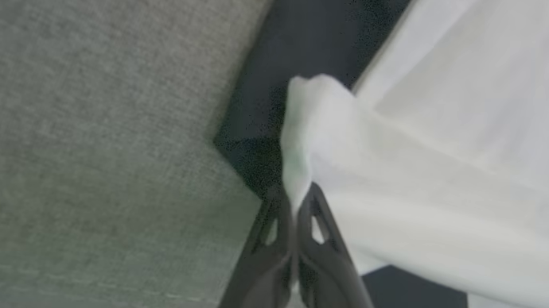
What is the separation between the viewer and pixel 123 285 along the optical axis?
119mm

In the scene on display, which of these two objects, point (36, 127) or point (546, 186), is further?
point (546, 186)

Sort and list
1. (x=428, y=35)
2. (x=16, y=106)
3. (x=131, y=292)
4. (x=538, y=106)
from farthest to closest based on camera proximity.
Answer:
(x=538, y=106) > (x=428, y=35) > (x=131, y=292) > (x=16, y=106)

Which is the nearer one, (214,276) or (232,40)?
(232,40)

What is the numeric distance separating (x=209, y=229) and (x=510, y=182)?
0.439 feet

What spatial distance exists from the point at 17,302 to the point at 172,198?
0.05 m

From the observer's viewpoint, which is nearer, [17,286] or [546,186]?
[17,286]

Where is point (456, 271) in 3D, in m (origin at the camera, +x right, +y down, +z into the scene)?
(0.073, 0.047, 0.152)

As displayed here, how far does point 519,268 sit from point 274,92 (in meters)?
0.15

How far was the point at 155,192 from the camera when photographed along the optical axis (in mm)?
115

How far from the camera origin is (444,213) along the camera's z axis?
0.15m

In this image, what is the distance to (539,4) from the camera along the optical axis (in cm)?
16.8

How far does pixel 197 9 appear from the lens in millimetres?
106

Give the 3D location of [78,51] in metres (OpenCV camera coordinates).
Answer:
(-0.048, -0.025, 0.096)

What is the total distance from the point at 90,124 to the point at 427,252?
0.12m

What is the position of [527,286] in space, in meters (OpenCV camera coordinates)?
(0.119, 0.062, 0.177)

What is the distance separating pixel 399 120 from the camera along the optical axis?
0.14 m

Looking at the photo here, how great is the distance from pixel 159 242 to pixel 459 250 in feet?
0.38

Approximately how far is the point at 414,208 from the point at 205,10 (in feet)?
0.33

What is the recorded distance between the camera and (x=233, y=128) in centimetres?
11.6

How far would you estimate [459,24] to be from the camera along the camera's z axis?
14.9cm

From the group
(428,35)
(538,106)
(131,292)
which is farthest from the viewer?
(538,106)

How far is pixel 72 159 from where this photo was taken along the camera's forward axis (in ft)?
0.34
